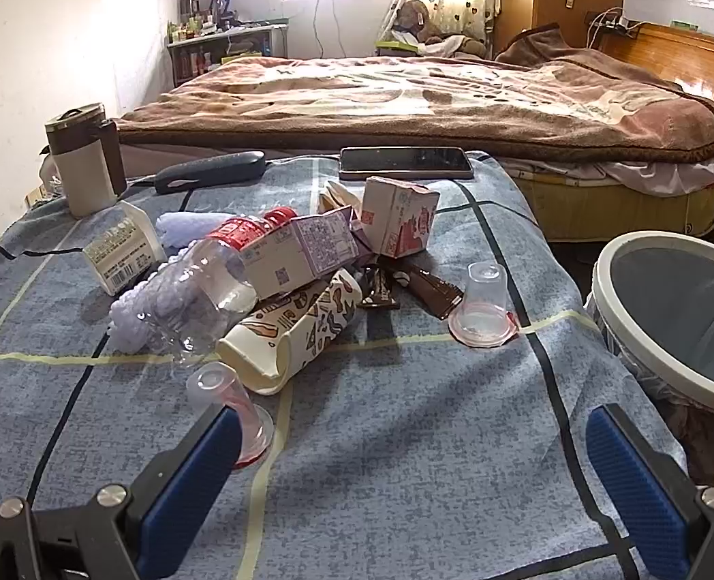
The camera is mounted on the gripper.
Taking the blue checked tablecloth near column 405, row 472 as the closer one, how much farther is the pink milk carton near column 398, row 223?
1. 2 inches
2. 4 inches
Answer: 2
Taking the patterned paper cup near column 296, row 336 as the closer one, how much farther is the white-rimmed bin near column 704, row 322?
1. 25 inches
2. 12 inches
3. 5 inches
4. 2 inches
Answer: 3
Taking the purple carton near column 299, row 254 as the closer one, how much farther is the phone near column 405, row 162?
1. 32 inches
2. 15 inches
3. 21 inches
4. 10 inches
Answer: 4
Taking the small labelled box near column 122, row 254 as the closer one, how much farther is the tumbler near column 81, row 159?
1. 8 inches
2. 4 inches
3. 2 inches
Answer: 2
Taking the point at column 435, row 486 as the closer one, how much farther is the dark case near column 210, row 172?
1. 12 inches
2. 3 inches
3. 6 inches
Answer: 1
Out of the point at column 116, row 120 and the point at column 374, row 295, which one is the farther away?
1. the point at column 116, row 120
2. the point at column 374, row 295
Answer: 1
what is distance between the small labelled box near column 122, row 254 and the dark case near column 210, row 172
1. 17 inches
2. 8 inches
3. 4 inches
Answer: 2
